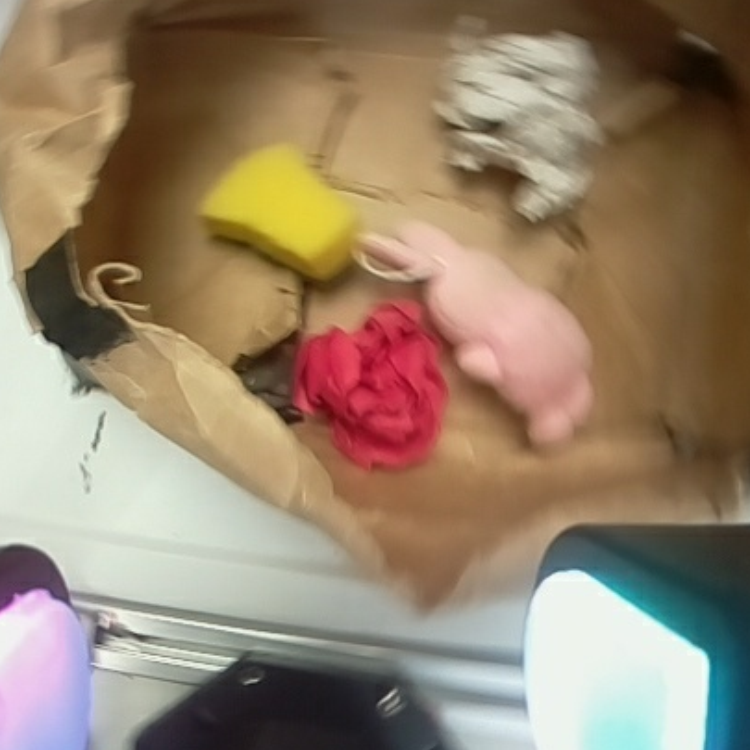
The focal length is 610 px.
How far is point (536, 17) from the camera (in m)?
0.248
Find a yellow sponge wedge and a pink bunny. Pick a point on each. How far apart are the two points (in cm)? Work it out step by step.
Yellow sponge wedge: at (269, 202), depth ≈ 22.5 cm
Pink bunny: at (521, 341), depth ≈ 21.4 cm
Difference in the image plane ≈ 10.3 cm
Depth difference = 22.5 − 21.4 = 1.1 cm
Total distance = √(difference in the image plane² + depth difference²) = √(10.3² + 1.1²) = 10.4 cm
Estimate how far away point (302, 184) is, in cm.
22.4
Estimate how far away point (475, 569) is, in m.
0.133
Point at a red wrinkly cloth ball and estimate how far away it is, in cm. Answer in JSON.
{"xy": [373, 378], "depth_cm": 22.1}
